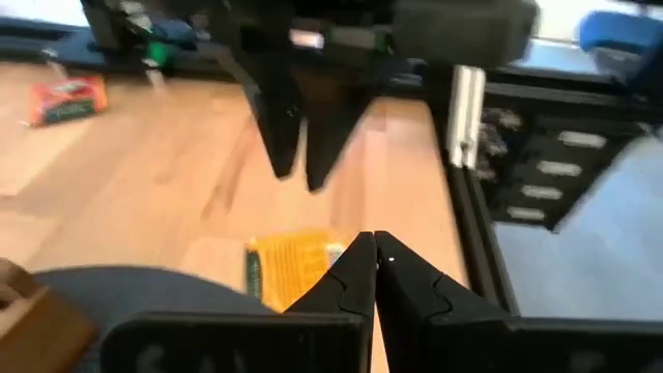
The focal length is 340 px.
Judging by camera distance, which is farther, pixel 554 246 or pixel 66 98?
pixel 554 246

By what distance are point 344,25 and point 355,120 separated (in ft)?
0.156

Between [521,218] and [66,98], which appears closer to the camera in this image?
[66,98]

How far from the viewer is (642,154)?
173.1 centimetres

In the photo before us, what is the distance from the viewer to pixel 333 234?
0.787 feet

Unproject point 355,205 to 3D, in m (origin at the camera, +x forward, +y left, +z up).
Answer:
(0.261, -0.017, -0.012)

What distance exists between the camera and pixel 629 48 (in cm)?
156.1

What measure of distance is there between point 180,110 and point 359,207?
215 millimetres

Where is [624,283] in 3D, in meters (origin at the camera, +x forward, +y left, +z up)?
(1.171, -1.023, -0.330)

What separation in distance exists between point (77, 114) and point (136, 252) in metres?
0.189

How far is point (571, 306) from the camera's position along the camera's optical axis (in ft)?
3.634

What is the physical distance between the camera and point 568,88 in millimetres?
385

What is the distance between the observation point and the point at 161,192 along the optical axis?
259mm

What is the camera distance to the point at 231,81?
379 mm

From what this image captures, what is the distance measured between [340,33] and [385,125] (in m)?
0.215

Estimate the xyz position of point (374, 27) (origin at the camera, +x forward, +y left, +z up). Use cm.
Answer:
(12.5, -1.5, 6.1)

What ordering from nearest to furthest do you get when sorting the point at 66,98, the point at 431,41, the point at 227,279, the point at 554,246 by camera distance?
the point at 431,41 → the point at 227,279 → the point at 66,98 → the point at 554,246

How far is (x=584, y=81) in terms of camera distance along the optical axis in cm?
38.6

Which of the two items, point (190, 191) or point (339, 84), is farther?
point (190, 191)

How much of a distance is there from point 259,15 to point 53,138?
265 mm

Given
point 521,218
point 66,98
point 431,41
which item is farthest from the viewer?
point 521,218

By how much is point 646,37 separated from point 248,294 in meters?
2.191

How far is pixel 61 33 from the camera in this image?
15.60 inches
